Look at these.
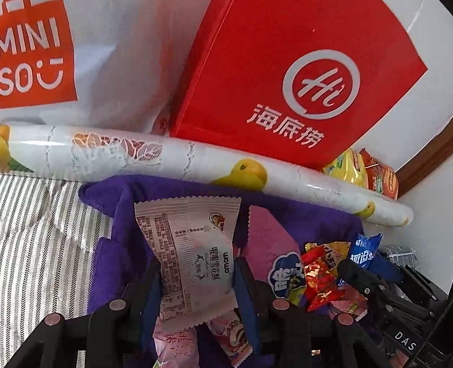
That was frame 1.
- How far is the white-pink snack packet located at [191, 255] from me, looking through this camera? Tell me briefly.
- The depth is 4.1 inches.
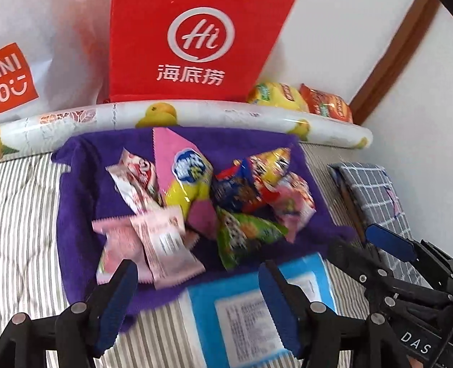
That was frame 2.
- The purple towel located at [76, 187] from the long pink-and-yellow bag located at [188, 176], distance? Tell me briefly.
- Estimated: 4.8 inches.
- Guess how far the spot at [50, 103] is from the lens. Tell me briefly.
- The depth is 7.9 inches.
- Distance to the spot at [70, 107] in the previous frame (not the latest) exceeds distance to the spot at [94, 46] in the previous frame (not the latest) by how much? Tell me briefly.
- Something like 1.1 inches.
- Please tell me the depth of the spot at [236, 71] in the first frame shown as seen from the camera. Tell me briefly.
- Close to 6.9 inches.
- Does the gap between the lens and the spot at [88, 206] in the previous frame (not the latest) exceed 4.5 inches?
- Yes.
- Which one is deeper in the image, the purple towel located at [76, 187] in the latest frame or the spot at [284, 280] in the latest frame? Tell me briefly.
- That would be the purple towel located at [76, 187] in the latest frame.
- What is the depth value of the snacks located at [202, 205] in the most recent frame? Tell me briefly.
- Around 8.7 inches.
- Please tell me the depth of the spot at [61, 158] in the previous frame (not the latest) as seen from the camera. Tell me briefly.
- I'd estimate 5.7 inches.
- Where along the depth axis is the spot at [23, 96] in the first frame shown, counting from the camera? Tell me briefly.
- I'd say 4.4 inches.
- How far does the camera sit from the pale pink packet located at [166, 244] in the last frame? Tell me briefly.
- About 7.8 inches.
